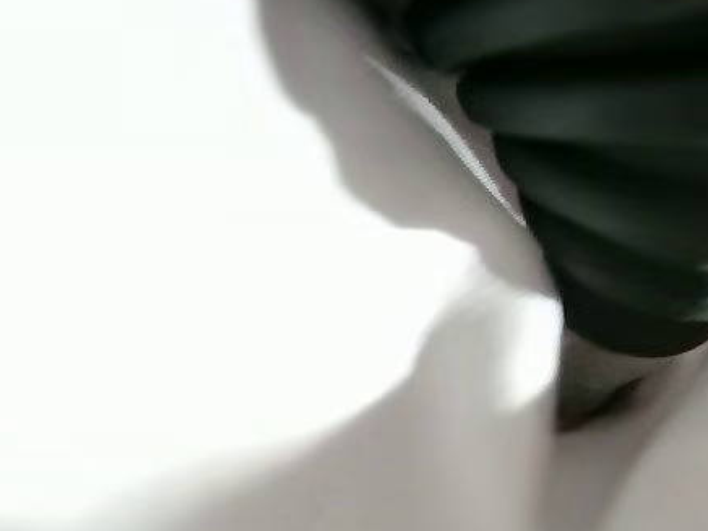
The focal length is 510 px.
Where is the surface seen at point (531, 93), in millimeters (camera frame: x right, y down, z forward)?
(23, -22, 69)

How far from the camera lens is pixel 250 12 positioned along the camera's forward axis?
8.2 centimetres

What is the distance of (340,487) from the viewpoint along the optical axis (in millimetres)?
69

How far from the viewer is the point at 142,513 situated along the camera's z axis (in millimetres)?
59

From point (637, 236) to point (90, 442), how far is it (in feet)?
0.26

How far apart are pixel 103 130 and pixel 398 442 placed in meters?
0.06

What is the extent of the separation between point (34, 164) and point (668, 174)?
81 mm

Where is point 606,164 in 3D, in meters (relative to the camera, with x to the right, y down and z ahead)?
(0.034, -0.013, 0.072)

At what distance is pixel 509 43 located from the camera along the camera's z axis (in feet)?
0.21

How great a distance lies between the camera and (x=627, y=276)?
81 millimetres

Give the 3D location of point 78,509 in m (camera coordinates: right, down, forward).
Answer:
(-0.033, 0.029, 0.056)

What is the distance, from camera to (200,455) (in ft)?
0.21

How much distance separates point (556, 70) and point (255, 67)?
0.04 m

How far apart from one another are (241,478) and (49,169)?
0.158 ft

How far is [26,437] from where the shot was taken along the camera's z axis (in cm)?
5.5

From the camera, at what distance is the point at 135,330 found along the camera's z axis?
0.06 metres

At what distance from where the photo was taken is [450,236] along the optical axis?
3.11 inches

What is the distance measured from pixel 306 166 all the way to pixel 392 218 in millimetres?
14
